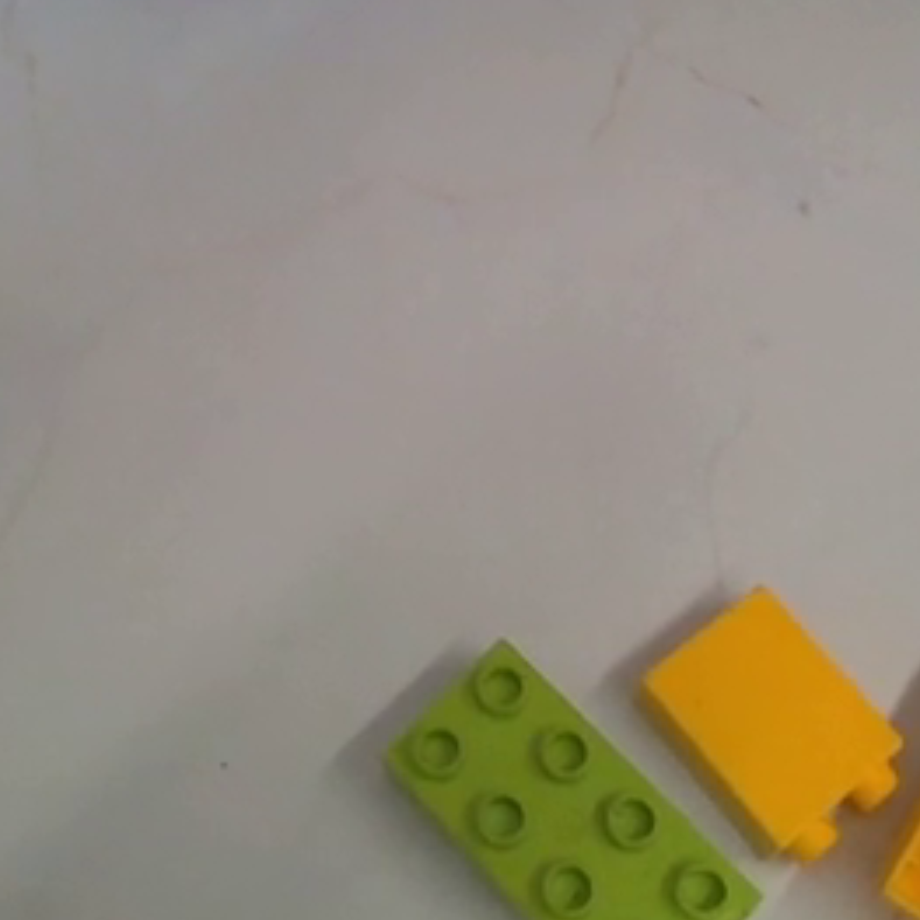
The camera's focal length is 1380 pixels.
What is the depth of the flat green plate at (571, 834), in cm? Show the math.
Real size: about 3.1 cm
Edge pixels: (506, 901), (634, 771)
Size in pixels = sqrt((634 - 506)^2 + (901 - 771)^2) = 182 px
Distance = focal length * real size / size in pixels = 1380 * 3.1 / 182 = 23.5 cm
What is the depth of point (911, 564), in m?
0.282
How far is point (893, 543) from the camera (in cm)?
28.5
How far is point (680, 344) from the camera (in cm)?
31.2
